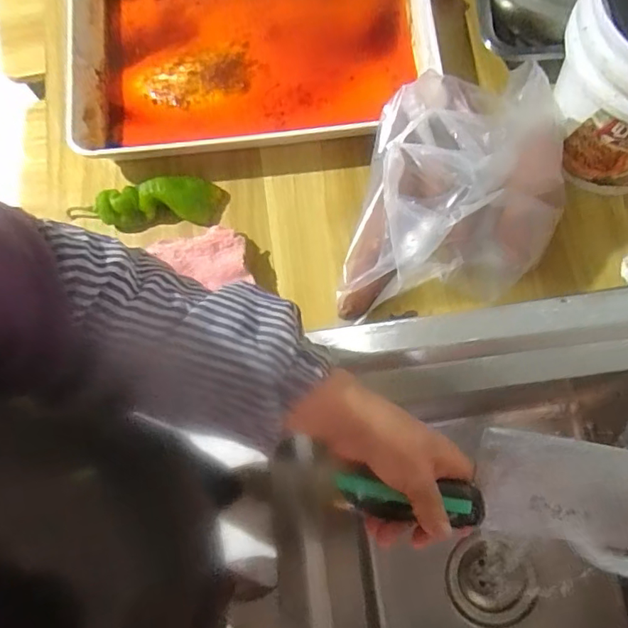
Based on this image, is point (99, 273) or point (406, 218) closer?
point (99, 273)

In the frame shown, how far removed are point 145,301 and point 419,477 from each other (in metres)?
0.20

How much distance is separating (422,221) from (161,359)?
22.5cm

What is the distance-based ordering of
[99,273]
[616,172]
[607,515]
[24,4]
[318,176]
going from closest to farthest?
[99,273] → [607,515] → [616,172] → [318,176] → [24,4]

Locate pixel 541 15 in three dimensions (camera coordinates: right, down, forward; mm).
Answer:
(221, -285, 498)

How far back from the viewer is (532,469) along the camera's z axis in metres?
0.35

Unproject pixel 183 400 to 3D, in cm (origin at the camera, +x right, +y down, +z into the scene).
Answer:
(-7.8, 5.5, 32.0)

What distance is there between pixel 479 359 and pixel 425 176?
0.539 feet

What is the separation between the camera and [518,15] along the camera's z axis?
517 millimetres

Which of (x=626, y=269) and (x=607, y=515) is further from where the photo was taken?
(x=626, y=269)

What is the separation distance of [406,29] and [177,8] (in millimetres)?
247

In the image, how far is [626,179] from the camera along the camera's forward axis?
45.8 centimetres

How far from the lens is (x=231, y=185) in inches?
21.39

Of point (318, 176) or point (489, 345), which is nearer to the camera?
point (489, 345)

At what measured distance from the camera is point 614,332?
0.41m

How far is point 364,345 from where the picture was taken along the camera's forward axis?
44.0 centimetres

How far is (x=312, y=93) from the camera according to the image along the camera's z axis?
1.844ft

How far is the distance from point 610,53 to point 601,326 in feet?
0.68

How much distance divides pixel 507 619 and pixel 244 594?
0.58 m

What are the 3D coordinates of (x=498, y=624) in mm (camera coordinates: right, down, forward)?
(199, 337, 494)

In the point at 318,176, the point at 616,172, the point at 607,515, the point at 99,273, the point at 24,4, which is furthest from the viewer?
the point at 24,4

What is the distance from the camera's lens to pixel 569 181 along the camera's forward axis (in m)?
0.49

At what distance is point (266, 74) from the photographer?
564 millimetres
